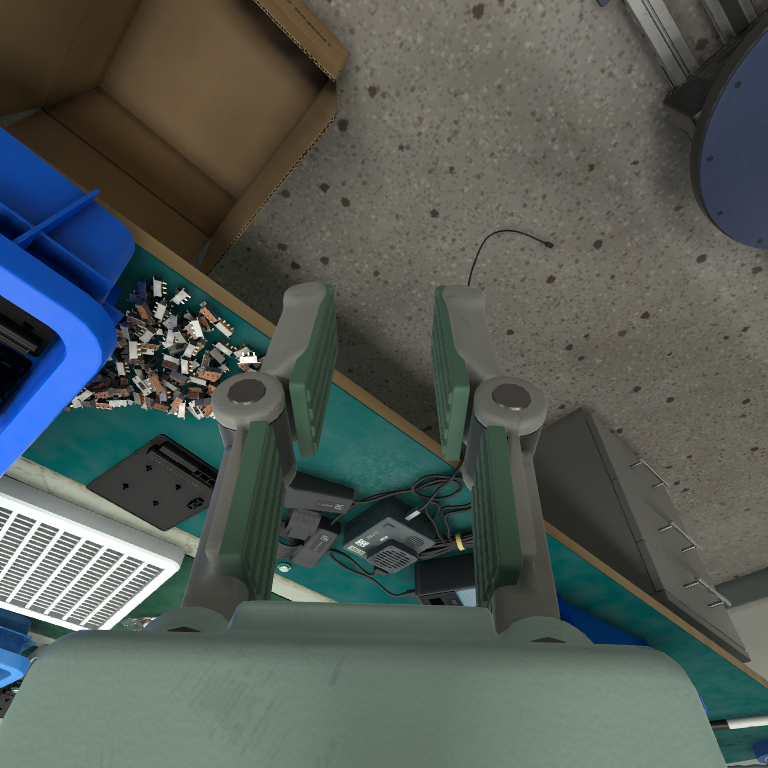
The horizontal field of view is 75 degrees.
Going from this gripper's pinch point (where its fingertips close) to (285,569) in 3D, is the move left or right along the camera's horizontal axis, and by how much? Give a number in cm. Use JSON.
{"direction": "left", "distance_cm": 13.6}

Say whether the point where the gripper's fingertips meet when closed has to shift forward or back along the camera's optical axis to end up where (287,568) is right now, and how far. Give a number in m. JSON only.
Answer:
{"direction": "forward", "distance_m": 0.551}

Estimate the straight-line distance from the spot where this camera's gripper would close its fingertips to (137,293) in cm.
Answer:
35.8

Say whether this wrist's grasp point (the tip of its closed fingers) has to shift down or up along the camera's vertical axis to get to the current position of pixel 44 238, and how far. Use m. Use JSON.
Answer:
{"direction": "up", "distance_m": 0.076}

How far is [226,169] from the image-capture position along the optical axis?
42.32 inches

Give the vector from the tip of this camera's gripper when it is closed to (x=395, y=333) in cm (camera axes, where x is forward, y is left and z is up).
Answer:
(120.6, -3.1, 12.7)

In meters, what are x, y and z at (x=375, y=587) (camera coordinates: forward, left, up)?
(0.727, 0.012, -0.296)

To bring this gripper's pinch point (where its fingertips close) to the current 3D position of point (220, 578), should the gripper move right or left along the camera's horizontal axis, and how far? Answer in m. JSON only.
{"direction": "left", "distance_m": 0.026}

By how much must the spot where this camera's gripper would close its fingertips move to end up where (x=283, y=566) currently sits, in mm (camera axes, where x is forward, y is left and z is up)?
(549, 138, -260)

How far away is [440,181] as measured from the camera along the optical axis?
1083 mm

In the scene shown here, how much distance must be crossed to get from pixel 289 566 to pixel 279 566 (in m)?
0.014

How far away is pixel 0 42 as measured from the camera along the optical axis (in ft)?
2.077

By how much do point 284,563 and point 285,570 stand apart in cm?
1.3

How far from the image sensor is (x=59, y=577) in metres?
0.695

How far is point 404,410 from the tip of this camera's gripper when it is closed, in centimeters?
139.2

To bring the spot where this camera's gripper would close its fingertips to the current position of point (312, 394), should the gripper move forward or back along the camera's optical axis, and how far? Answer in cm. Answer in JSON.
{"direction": "back", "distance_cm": 2.1}

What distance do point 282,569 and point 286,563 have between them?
0.46 inches

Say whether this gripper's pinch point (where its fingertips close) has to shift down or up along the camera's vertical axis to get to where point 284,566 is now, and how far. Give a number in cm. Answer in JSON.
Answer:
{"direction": "down", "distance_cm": 26.0}

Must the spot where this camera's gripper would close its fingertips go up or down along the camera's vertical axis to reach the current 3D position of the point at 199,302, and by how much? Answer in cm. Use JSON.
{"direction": "up", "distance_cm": 6.0}

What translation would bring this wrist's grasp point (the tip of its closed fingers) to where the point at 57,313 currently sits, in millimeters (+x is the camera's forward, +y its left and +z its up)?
(132, 175, 29)
